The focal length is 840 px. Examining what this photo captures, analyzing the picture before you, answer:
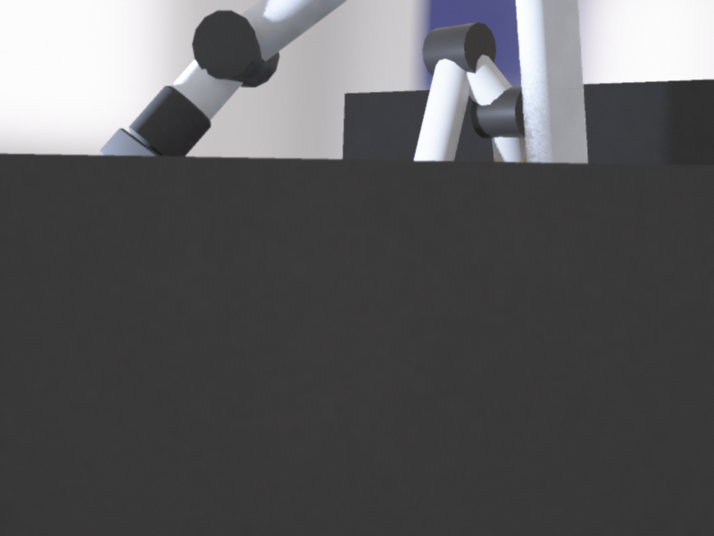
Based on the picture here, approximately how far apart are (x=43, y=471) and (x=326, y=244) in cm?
20.4

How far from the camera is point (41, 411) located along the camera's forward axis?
1.307ft

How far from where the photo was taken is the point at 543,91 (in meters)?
0.676

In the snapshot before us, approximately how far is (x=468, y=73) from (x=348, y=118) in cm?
80.9

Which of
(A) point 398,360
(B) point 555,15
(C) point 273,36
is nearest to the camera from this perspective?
(A) point 398,360

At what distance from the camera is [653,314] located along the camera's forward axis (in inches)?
9.06

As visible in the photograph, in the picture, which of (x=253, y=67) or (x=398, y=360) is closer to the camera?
(x=398, y=360)

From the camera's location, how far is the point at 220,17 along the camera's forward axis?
0.788 m

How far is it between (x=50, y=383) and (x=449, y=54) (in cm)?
93.0

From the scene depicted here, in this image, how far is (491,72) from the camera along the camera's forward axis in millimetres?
1206

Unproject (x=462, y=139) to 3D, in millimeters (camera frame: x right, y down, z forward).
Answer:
(229, -278, 1824)

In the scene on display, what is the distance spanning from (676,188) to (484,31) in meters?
1.039

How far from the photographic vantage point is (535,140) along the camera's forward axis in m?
0.685

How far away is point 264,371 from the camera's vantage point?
314 millimetres

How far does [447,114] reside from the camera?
3.936 feet

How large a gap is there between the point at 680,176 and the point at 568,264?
1.55 inches

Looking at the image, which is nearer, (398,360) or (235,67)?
(398,360)

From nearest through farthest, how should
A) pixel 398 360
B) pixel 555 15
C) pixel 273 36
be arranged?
pixel 398 360
pixel 555 15
pixel 273 36

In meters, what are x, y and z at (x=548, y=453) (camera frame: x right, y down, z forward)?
(0.057, 0.055, 0.251)

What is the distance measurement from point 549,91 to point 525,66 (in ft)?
0.103

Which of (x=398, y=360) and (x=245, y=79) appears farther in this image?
(x=245, y=79)

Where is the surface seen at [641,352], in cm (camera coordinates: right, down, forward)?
(7.9, 2.3, 23.3)

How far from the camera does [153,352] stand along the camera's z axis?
350mm
